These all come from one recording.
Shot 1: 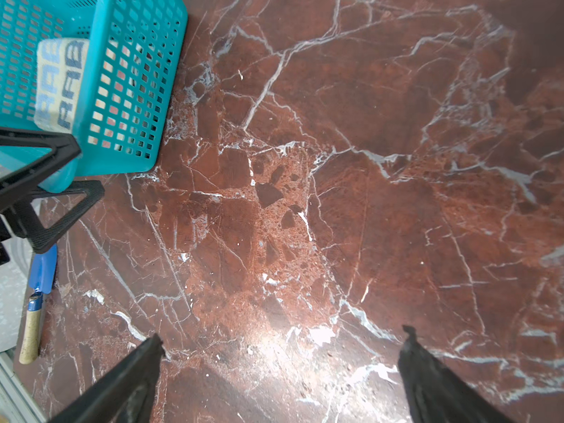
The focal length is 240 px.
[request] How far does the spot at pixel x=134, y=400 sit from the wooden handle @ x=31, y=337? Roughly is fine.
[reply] 52cm
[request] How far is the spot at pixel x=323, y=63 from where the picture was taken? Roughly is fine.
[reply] 22cm
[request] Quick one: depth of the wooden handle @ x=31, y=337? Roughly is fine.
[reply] 39cm
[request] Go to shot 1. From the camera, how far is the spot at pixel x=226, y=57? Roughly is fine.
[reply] 27cm
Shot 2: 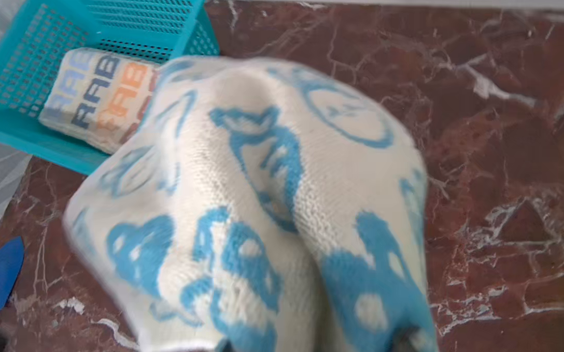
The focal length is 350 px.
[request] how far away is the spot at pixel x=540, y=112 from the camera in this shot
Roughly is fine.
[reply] 34cm
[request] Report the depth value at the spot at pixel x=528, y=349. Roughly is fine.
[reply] 31cm
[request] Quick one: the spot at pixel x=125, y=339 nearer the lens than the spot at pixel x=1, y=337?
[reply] No
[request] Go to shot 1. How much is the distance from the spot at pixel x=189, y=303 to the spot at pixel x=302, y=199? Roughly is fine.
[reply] 17cm
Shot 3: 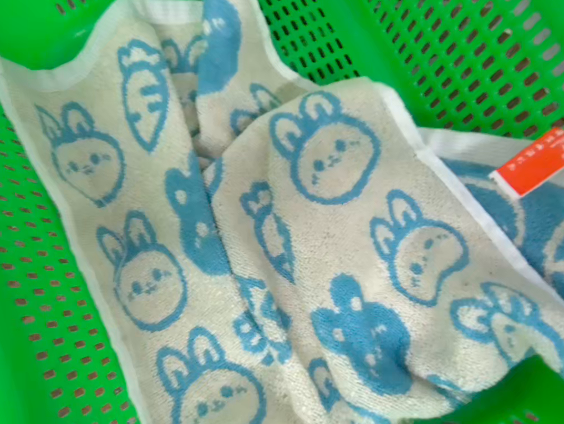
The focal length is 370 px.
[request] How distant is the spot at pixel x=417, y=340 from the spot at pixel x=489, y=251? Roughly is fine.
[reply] 5cm
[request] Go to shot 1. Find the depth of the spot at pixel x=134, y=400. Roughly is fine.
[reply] 8cm
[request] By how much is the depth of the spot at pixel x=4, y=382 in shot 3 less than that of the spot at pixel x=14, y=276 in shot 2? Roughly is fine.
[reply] 45cm
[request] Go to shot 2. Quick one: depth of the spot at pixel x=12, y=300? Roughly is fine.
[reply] 56cm
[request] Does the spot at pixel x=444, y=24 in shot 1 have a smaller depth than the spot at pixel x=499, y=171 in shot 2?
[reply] Yes
